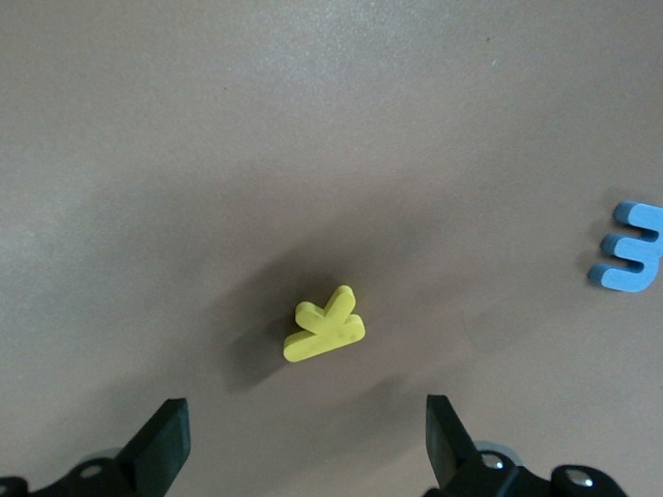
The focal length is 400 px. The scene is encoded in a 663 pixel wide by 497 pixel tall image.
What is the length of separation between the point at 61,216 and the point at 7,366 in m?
0.066

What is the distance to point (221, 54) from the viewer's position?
0.433 ft

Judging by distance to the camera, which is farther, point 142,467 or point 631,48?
point 631,48

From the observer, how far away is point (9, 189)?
0.450 ft

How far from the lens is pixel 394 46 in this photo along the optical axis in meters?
0.137

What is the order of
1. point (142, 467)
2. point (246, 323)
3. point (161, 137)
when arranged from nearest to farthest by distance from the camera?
point (142, 467) → point (161, 137) → point (246, 323)

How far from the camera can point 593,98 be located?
0.489 feet

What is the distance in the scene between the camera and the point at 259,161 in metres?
0.143

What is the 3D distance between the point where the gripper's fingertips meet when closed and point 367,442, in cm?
4.1

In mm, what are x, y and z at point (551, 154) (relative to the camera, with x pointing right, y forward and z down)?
(83, 153, -38)

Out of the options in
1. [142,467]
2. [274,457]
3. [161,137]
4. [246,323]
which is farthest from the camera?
[274,457]

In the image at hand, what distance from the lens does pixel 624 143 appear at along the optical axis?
0.155m

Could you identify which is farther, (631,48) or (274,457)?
(274,457)

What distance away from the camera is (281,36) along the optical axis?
0.434 feet

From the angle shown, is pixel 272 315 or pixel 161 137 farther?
pixel 272 315

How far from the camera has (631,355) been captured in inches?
7.30

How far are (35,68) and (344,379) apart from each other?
0.518ft

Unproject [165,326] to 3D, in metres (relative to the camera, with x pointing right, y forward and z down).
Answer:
(-0.067, 0.157, 0.029)

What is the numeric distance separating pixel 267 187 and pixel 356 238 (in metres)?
0.039

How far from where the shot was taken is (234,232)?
0.149 meters

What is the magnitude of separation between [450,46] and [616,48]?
0.206 feet

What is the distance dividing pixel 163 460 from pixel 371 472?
0.102m

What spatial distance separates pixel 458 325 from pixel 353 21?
124 mm

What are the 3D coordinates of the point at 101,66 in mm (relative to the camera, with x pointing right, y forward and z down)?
(-76, 129, -61)

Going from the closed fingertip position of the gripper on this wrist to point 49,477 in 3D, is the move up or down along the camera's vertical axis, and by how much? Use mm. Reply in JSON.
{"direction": "down", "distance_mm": 35}

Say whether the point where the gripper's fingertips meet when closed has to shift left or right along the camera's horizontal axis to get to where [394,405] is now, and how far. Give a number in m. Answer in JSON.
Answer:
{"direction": "right", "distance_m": 0.037}

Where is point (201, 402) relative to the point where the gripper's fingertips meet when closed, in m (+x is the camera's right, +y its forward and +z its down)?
(-0.046, 0.004, 0.001)
